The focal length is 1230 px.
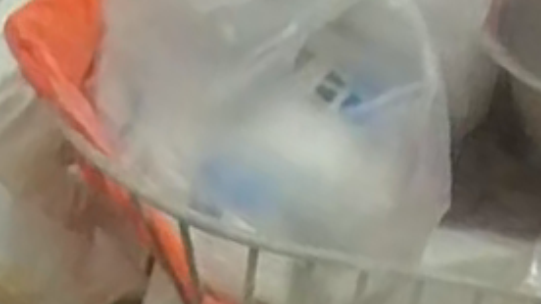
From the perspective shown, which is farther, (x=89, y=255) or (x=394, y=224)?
(x=89, y=255)

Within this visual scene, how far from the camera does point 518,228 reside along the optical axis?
2.235 ft

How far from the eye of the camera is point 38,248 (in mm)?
782

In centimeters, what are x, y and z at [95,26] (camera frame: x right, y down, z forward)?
(-9.7, -7.0, 68.6)

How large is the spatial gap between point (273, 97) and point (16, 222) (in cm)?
22.6

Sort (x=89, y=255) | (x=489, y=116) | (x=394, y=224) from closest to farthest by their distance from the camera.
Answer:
1. (x=394, y=224)
2. (x=489, y=116)
3. (x=89, y=255)

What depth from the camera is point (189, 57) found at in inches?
25.01

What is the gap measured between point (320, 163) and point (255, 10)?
0.291ft

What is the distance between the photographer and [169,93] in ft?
2.134

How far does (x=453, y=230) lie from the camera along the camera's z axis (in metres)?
0.685

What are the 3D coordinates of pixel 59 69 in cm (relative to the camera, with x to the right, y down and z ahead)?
(-11.4, -4.5, 67.3)

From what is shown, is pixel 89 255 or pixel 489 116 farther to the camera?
pixel 89 255

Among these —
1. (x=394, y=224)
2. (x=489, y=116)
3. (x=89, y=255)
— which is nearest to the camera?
(x=394, y=224)

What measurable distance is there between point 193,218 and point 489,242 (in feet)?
0.555

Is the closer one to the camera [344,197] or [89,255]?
[344,197]

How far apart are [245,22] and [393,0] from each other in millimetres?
79

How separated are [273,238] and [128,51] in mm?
130

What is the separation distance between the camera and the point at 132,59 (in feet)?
2.205

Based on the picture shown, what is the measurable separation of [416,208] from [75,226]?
289 millimetres

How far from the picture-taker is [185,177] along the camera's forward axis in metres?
0.663

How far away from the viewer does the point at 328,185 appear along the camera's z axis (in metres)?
0.638

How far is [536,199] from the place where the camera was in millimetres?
687

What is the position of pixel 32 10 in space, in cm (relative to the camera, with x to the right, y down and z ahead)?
(-12.8, -7.6, 67.1)
